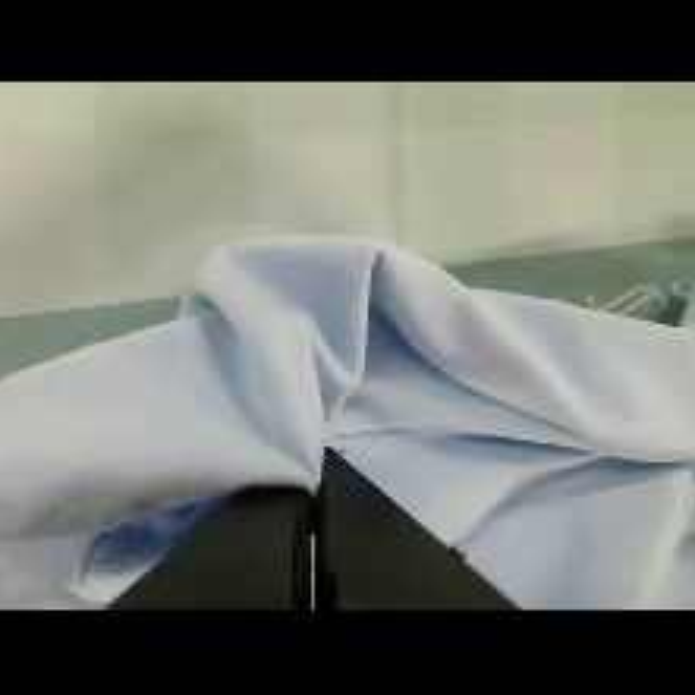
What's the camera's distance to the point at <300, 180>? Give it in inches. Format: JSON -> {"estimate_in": 8.2}
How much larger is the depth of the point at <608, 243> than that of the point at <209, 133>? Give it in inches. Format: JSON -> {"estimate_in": 2.1}
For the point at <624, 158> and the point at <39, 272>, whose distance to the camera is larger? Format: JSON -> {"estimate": "point at <624, 158>"}
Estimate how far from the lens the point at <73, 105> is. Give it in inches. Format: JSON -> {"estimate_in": 7.2}
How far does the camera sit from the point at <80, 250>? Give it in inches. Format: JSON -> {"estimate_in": 7.5}
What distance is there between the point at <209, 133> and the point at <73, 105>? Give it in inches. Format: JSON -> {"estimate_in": 1.3}
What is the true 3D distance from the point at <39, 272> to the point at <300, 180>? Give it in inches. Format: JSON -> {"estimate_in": 2.9}
